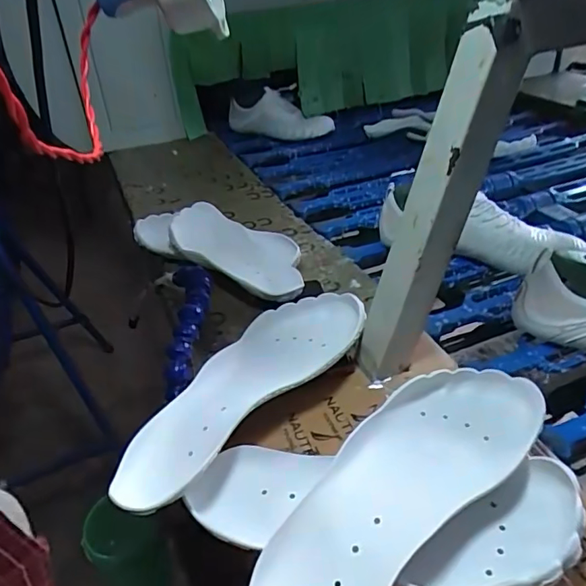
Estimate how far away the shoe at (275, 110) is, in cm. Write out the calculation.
Opposite edges: (229, 107), (335, 126)
Physical size parallel to the image plane: about 26.6 cm
Size in pixels = sqrt((335 - 229)^2 + (126 - 107)^2) = 108 px
Focal length: about 510 px
Distance from the camera = focal length * physical size / size in pixels = 510 * 26.6 / 108 = 125.6 cm
